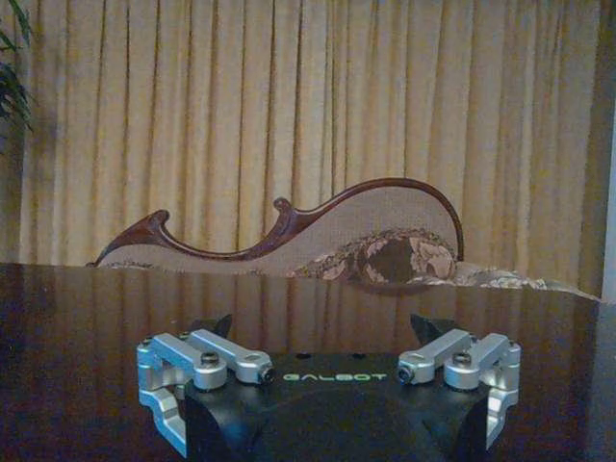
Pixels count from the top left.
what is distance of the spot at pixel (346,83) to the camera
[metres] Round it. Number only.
2.2

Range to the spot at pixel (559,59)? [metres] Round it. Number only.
2.1

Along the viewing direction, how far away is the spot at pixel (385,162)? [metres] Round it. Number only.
2.2

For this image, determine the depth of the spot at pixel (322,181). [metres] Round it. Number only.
2.2

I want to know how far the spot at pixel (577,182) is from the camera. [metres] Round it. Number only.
2.1

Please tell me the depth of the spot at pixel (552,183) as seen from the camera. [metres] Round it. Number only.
2.2

